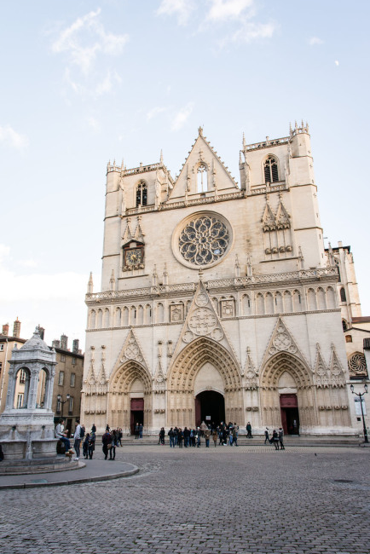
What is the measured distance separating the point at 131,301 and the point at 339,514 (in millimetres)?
30338

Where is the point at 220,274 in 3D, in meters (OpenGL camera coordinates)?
(2.98, 0.26, -36.76)

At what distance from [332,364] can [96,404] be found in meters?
18.6

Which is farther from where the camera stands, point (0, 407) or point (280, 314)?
point (0, 407)

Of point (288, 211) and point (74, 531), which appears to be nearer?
point (74, 531)

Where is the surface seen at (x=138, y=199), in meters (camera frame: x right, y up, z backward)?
(-4.60, 7.73, -43.17)

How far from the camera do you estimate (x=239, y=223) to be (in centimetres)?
3762

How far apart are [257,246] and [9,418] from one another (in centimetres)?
2518

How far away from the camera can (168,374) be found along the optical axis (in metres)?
34.0

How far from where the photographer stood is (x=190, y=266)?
37.9 meters

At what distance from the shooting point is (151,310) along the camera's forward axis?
36.4 meters

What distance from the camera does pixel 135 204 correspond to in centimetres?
4280

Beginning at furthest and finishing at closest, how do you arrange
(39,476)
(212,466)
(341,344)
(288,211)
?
(288,211) → (341,344) → (212,466) → (39,476)

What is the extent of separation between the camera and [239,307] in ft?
111

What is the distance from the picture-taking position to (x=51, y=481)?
1178 centimetres

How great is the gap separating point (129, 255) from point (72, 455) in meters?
25.7

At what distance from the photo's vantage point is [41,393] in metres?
41.4

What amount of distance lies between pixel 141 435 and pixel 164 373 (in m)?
5.01

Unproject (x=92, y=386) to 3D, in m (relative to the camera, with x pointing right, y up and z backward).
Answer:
(-7.60, -9.00, -35.86)

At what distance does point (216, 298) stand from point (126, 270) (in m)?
9.37

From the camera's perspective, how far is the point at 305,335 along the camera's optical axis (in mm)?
31809

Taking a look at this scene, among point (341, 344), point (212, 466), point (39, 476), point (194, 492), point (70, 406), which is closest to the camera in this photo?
point (194, 492)

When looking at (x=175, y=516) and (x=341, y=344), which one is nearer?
(x=175, y=516)
